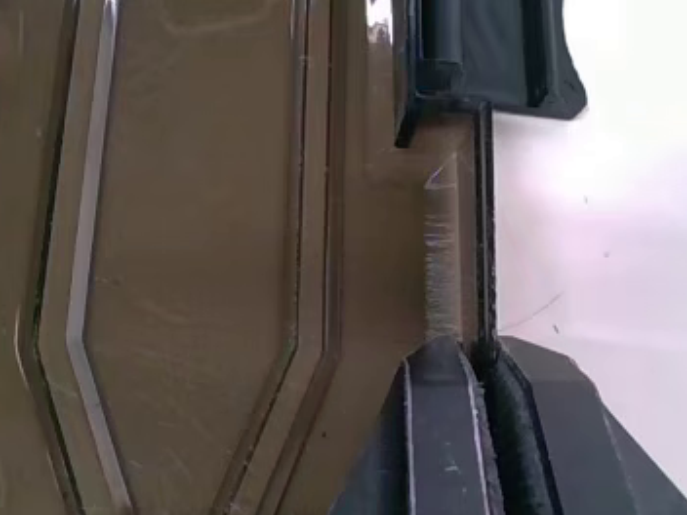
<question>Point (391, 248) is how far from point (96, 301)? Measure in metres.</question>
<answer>0.041 metres.</answer>
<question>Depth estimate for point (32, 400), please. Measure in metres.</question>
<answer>0.098 metres.</answer>
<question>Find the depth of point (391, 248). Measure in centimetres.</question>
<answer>11.0 centimetres.</answer>
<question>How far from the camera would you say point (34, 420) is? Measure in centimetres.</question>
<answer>9.7 centimetres.</answer>
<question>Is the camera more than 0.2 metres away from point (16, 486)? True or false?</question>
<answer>False.</answer>
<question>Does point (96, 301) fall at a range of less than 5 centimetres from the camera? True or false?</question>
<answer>False.</answer>
